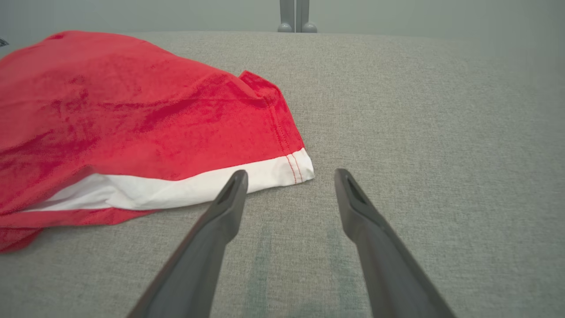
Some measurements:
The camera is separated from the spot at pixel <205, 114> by 194 mm.
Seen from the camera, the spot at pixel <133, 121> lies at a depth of 179 mm.
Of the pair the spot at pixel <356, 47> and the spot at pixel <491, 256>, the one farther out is the spot at pixel <356, 47>.
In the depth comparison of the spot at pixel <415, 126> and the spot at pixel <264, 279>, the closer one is the spot at pixel <264, 279>.
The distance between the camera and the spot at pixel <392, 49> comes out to 291 mm.
